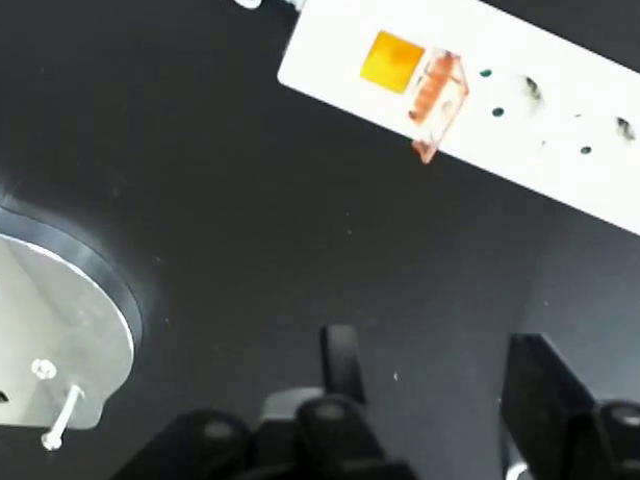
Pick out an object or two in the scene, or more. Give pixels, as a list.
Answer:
- white extension cord (626, 165)

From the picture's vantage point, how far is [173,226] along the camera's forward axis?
0.41 metres

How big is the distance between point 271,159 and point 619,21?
6.48 inches

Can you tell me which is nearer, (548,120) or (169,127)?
(548,120)

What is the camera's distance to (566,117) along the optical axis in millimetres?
315

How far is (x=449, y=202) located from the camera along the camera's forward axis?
0.38 m

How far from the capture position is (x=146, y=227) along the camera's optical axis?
41.5 centimetres

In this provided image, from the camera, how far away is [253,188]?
15.42 inches

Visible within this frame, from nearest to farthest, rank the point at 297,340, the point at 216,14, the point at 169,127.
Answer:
the point at 216,14, the point at 169,127, the point at 297,340

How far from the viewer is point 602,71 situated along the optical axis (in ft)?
1.02

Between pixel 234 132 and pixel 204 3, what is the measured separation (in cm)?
6.3

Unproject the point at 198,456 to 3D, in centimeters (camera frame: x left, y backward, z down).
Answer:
(1.8, -10.9, 3.2)

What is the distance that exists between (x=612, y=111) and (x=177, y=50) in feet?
0.62

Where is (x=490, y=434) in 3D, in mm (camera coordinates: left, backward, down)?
(-109, -486, 125)

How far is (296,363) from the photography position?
0.47m

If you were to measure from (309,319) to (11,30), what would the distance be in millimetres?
215

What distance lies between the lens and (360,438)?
11.7cm

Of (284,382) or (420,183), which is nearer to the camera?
(420,183)
